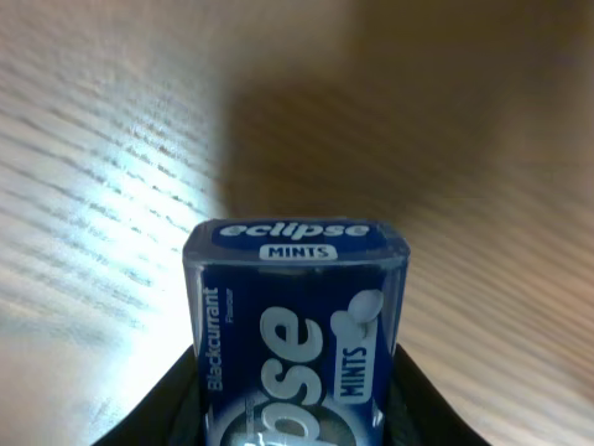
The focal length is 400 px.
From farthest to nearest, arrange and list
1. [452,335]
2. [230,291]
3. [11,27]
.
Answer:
[452,335]
[11,27]
[230,291]

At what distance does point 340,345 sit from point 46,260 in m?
0.10

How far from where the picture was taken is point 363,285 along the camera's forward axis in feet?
0.21

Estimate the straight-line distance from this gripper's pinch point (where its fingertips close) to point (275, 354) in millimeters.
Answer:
31

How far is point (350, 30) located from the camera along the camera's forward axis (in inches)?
3.97

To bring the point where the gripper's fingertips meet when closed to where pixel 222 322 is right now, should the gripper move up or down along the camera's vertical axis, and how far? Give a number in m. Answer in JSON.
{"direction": "up", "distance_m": 0.018}

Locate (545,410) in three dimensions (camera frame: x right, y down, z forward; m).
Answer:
(0.093, 0.070, 0.151)

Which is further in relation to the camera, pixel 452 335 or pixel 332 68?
pixel 452 335

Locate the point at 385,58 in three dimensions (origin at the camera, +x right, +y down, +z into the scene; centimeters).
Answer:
(2.3, -4.2, 10.4)

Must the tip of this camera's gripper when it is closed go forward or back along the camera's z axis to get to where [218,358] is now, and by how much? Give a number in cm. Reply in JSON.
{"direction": "back", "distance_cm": 2.8}

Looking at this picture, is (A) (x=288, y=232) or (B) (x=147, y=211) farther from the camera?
(B) (x=147, y=211)

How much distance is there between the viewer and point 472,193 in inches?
4.67

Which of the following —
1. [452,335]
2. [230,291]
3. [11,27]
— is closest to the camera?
[230,291]

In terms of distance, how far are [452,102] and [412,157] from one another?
18mm

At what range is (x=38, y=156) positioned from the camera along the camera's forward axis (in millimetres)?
105

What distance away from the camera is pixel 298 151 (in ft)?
0.36

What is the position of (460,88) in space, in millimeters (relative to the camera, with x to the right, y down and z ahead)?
(44, -36, 108)

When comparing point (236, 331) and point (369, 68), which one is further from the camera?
point (369, 68)

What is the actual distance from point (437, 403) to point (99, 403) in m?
0.12

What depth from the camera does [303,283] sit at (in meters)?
0.06

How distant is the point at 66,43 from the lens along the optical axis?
0.10m

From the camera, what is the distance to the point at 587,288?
133mm

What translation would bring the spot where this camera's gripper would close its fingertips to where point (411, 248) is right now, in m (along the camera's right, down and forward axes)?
(0.037, -0.026, 0.028)

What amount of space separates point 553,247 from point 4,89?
0.533ft

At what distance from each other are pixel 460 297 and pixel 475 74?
0.224 feet

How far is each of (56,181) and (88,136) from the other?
0.63 inches

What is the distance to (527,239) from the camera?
0.411 feet
